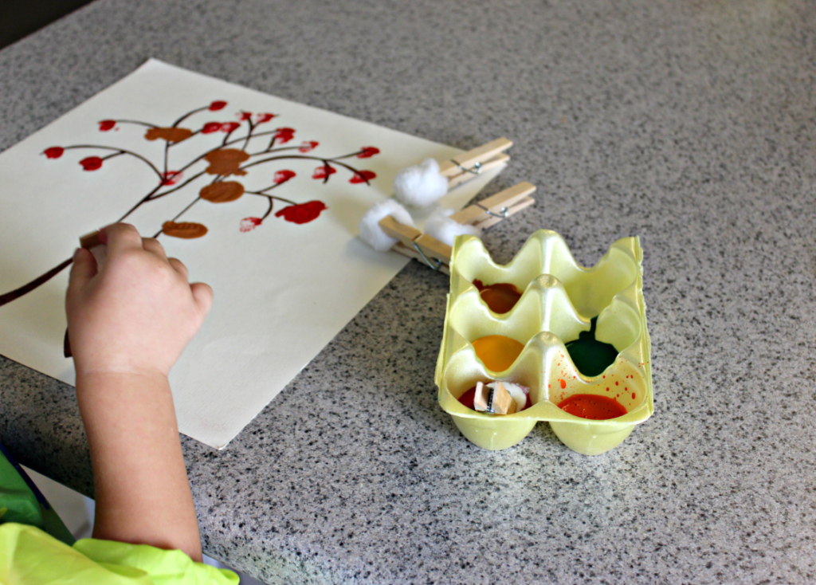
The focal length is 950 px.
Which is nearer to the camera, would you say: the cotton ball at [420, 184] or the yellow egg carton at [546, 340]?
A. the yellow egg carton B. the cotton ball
A.
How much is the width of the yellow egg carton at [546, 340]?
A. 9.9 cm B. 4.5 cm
A.
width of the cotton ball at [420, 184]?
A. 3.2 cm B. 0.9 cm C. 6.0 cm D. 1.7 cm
A.
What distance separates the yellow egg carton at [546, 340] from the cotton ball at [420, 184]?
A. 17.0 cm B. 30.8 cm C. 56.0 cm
A.
